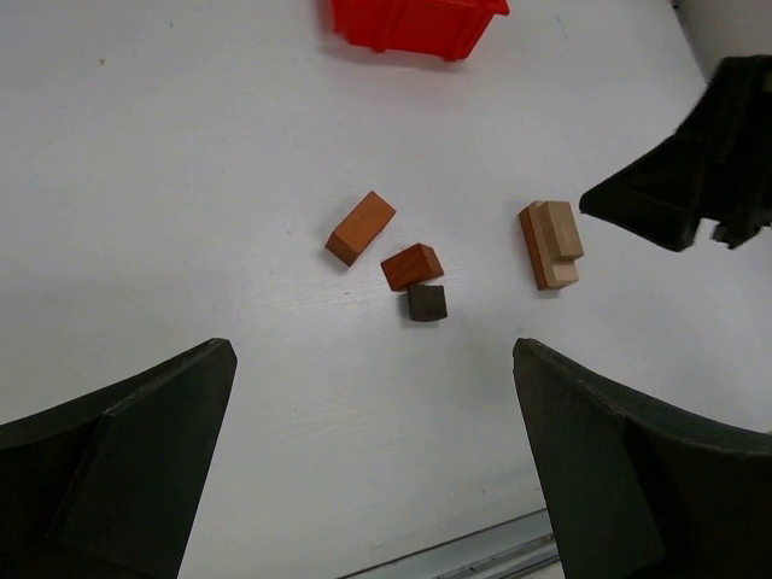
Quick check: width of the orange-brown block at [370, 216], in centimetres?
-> 2.9 cm
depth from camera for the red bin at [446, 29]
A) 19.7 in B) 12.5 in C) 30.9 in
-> A
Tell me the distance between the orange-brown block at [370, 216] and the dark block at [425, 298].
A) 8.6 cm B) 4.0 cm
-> A
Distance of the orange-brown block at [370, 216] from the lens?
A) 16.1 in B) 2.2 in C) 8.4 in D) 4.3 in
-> A
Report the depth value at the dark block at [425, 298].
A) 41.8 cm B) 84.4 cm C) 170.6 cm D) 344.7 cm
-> A
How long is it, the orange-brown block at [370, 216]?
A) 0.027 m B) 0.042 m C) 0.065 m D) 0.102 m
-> C
